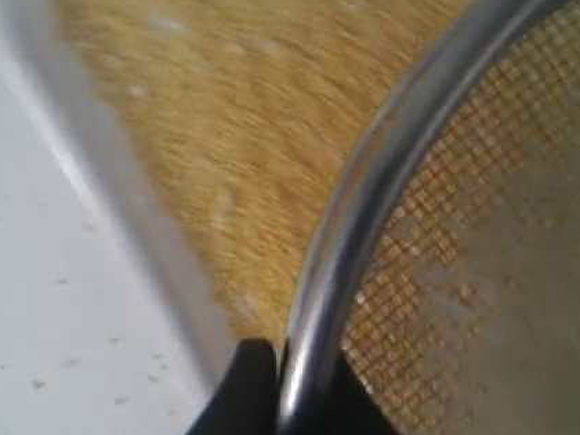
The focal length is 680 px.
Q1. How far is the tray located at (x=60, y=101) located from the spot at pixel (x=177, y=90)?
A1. 3 cm

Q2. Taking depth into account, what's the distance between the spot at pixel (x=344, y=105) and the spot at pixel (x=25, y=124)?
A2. 9 cm

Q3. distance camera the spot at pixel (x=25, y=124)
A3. 19 cm

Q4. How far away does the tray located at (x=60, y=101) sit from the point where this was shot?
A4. 18 cm

